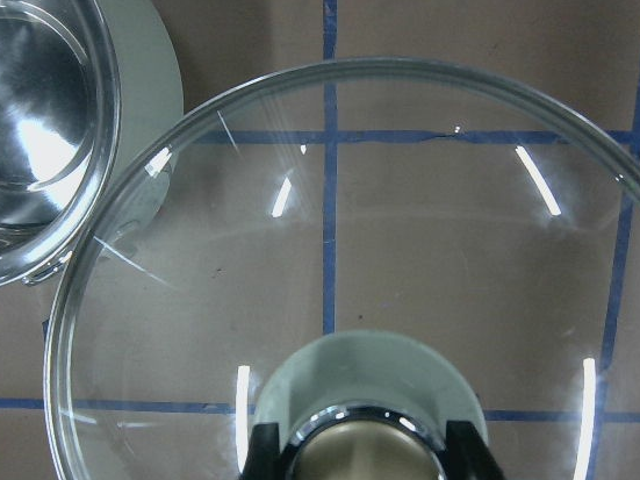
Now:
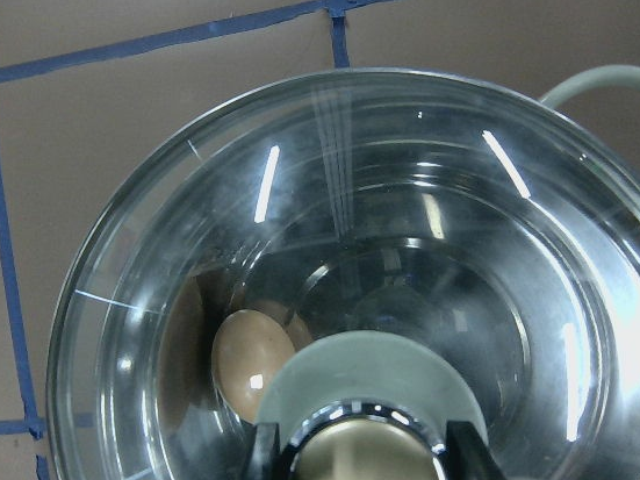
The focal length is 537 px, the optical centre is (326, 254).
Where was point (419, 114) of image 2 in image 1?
out of view
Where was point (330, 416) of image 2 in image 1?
moved
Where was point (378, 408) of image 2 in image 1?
moved
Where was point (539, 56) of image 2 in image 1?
out of view
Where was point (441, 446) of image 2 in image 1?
moved
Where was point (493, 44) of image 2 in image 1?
out of view
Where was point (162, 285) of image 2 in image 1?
out of view
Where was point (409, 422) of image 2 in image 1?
moved
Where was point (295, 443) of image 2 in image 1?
moved
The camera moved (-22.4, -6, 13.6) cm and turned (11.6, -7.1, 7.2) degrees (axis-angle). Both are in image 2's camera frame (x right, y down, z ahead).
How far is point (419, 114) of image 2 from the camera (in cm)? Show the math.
Match in image 1: out of view, so can't triangulate
Estimated depth: about 20.2 cm
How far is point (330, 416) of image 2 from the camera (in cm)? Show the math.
Match in image 1: it moved, so can't triangulate
Estimated depth: about 14.1 cm
